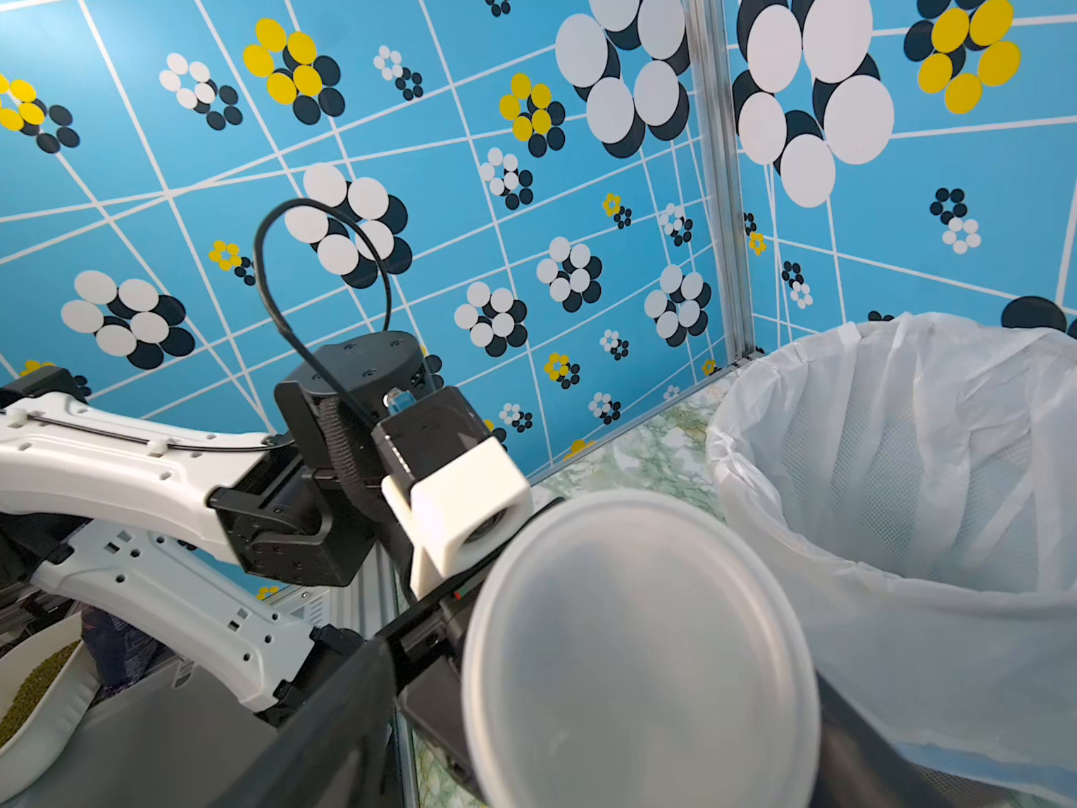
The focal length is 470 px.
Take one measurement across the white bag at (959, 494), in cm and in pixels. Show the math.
Real size: about 26.0 cm
Edge pixels: (959, 318), (959, 749)
Size in pixels = 749 - 318 = 431 px
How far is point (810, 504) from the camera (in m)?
0.425
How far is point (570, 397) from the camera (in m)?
0.823
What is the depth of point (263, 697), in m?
0.407
